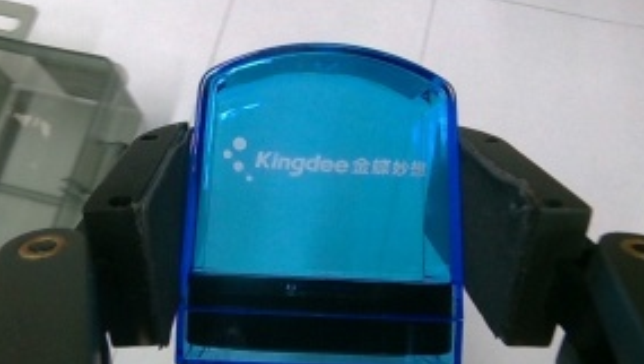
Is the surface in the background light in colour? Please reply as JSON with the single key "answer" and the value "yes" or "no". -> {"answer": "yes"}
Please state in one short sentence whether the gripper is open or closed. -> The gripper is partly open, with its jaws on either side of an object.
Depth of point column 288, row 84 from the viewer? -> 90mm.
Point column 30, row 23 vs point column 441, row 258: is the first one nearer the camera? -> Nope.
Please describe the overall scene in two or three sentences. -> Two black gripper jaws are positioned on either side of a translucent blue object with a rounded top, which bears the word "Kingdee" and Chinese characters in white. A clear, greyish plastic container is partly visible at the left. The background is a white surface with faint lines.
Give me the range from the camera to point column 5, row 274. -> 63mm.
